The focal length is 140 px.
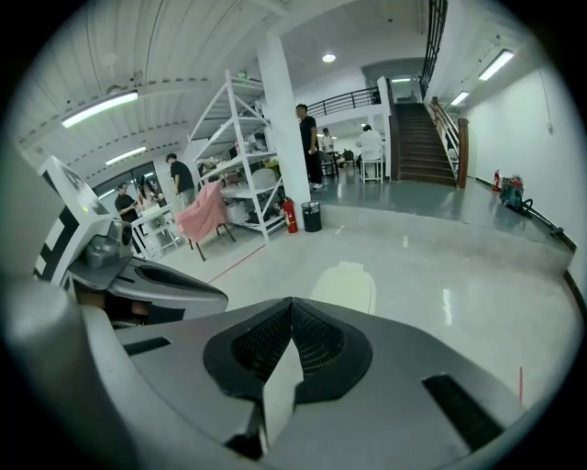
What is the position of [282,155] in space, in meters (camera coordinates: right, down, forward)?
(-0.130, -0.892, 1.469)

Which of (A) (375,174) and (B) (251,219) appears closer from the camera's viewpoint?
(B) (251,219)

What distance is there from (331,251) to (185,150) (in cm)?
620.3

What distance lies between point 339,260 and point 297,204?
87.3 centimetres

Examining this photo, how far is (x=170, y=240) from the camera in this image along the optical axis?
2.174 meters

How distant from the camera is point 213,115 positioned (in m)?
1.411

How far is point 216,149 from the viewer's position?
6.423 ft

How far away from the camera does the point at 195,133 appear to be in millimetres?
1769

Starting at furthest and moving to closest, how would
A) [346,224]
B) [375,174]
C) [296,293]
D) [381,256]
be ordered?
[375,174] > [346,224] > [381,256] > [296,293]

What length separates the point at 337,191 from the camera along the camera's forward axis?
209.2 centimetres

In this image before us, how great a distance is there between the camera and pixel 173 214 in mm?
1847

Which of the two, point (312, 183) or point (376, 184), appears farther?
point (312, 183)

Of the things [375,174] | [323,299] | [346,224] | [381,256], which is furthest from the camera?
[375,174]

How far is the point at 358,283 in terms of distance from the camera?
45.4 cm

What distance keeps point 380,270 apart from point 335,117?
7.182 m

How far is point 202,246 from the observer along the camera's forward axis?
74.54 inches

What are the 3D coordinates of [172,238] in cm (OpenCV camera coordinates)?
(-223.1, 9.0, 207.5)

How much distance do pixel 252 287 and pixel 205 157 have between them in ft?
8.698

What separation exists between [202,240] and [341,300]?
2.423m

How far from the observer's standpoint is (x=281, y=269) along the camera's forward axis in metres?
1.179

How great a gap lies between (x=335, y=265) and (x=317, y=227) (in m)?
0.661

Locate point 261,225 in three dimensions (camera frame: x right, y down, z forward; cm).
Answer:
(-38.0, -9.4, 159.9)

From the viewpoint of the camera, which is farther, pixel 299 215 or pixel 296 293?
pixel 299 215
